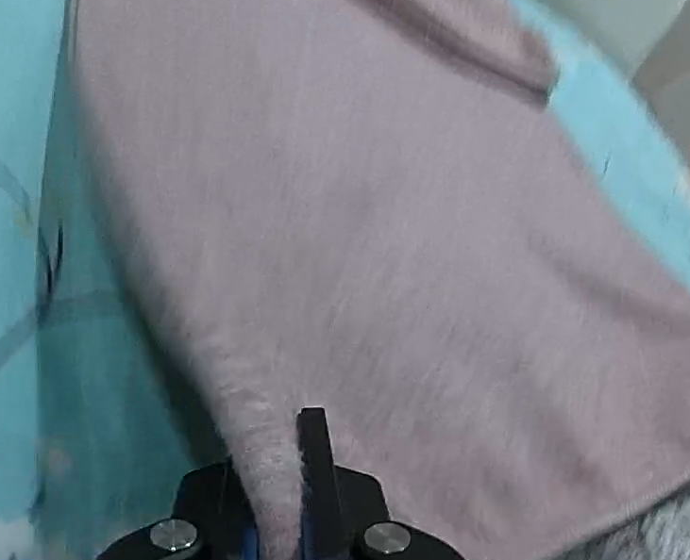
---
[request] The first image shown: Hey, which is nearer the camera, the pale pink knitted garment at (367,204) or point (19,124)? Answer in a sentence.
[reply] Point (19,124) sits closer.
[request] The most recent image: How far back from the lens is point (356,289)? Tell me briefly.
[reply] About 21.0 cm from the camera.
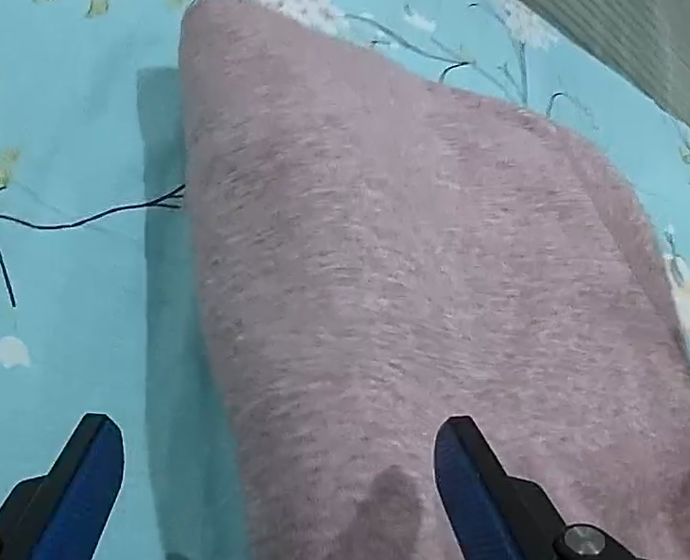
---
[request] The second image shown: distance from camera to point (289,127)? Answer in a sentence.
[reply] It's 19.9 cm away.
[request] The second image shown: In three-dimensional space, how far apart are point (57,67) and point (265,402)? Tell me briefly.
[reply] Close to 19.3 cm.
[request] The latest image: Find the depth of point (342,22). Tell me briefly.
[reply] Somewhere near 34.9 cm.
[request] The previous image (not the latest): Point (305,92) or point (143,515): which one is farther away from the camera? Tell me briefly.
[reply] Point (305,92), by depth.
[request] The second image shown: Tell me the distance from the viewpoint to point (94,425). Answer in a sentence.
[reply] That's 10.2 cm.
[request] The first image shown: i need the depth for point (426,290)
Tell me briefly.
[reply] 23.3 cm.
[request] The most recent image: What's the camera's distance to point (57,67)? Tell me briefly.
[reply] Somewhere near 23.5 cm.
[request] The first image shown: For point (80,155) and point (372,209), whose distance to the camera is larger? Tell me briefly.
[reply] Probably point (372,209).
